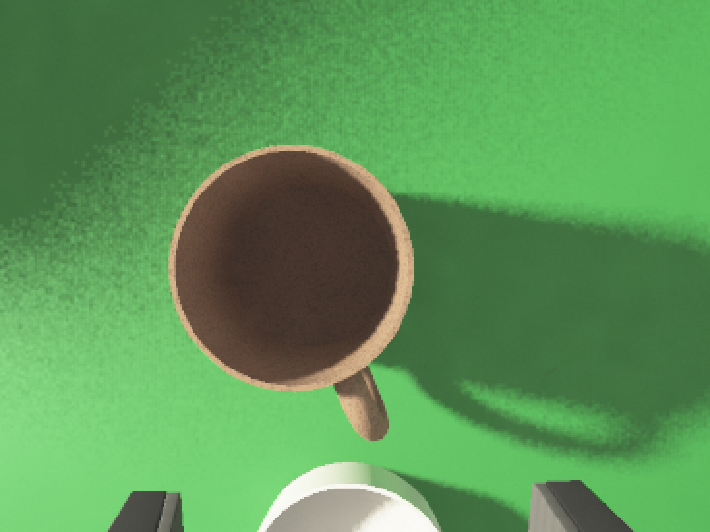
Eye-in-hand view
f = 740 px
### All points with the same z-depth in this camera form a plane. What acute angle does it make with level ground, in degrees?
1

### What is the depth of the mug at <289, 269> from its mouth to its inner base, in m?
0.088

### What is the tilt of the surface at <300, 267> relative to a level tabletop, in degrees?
0

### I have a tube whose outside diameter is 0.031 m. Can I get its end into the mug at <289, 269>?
Yep.

